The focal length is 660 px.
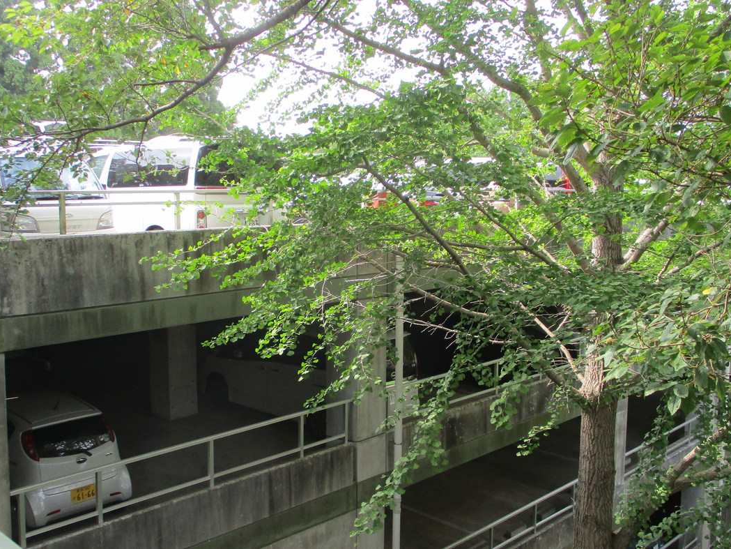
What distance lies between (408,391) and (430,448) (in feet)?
3.96

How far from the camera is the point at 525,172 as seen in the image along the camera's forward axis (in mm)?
7458

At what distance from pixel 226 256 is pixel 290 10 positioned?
2.92 m

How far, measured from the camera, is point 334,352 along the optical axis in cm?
730

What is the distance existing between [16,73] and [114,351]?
13.0 metres

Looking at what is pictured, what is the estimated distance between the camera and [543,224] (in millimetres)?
9015

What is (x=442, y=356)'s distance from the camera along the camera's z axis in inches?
719

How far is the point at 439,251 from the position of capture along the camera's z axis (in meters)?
8.42

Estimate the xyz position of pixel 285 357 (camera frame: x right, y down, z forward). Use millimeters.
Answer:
(-1644, 1695, 13494)

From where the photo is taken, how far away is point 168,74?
730 centimetres

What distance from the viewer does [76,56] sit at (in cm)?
662

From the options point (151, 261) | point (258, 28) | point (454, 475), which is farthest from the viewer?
point (454, 475)

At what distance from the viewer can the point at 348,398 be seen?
10279 mm

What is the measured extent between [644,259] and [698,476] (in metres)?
3.66

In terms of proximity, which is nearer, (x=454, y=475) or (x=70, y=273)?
(x=70, y=273)

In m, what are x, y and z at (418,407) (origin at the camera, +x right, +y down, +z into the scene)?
(0.61, 1.53, 7.67)

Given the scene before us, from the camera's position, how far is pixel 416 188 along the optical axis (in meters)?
6.58

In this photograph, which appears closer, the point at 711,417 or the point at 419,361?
the point at 711,417

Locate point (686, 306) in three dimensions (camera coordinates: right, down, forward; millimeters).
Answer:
(2071, 207, 4379)

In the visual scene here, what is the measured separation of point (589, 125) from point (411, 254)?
2560 mm

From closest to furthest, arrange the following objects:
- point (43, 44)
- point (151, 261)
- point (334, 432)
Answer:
1. point (43, 44)
2. point (151, 261)
3. point (334, 432)

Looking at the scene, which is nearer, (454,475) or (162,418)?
(162,418)

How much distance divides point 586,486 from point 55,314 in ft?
23.2
